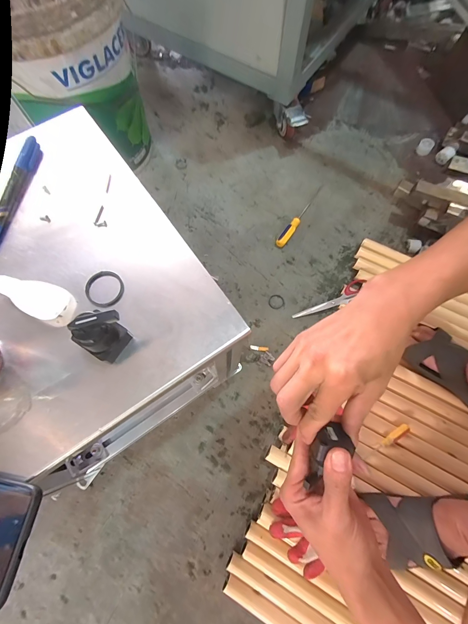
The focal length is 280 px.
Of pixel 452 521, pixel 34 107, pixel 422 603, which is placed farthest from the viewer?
pixel 34 107

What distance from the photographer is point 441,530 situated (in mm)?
409

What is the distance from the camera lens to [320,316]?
63.9 centimetres

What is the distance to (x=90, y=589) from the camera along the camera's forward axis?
1.538 feet

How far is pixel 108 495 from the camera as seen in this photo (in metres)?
0.511

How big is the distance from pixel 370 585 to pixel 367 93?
1122mm

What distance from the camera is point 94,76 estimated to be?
0.541 m

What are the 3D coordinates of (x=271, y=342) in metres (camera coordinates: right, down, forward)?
(0.080, 0.069, 0.617)

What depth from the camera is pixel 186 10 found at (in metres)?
0.716

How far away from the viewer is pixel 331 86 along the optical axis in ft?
2.907

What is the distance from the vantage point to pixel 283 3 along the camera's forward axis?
0.541 meters

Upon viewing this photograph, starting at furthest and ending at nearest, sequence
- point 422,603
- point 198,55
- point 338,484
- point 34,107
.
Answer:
point 198,55
point 34,107
point 422,603
point 338,484

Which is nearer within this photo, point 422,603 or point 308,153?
point 422,603

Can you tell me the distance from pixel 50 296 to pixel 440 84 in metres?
1.178

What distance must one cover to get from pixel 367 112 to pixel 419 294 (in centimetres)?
87.2

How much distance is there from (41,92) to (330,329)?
0.673m

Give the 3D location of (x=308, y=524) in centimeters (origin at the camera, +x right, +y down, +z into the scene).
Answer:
(6.7, 19.1, 24.9)

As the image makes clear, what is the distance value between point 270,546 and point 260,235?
2.066ft

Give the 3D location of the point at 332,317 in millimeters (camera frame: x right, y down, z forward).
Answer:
(90, 6, 261)

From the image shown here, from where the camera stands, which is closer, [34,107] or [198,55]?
[34,107]

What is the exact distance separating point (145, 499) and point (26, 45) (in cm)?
79.0

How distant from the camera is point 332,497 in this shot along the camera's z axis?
236mm

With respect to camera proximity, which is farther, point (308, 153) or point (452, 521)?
point (308, 153)
